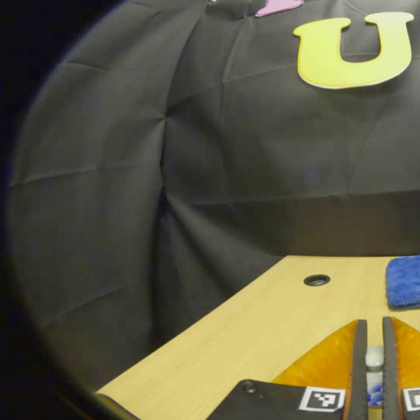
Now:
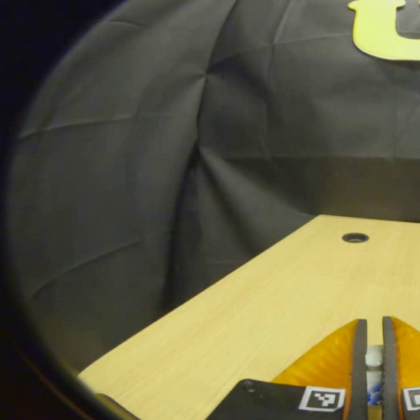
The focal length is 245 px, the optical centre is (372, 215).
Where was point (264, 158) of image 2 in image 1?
[225, 202]
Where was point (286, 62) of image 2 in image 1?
[235, 102]
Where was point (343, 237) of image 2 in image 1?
[305, 281]
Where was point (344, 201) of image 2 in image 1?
[307, 241]
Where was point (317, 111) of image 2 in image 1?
[269, 152]
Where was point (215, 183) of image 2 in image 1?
[185, 228]
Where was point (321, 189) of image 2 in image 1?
[282, 232]
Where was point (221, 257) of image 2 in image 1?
[201, 300]
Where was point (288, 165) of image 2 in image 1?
[248, 209]
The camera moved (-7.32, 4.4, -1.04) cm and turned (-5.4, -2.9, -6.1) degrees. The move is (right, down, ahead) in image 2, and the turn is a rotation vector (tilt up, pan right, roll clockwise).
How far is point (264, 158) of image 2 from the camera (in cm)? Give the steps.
In image 1: (225, 202)
Lens distortion: too large to triangulate
Estimated depth: about 65.3 cm
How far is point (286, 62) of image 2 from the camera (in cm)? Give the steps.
In image 1: (235, 102)
Lens distortion: too large to triangulate
Estimated depth: about 54.8 cm
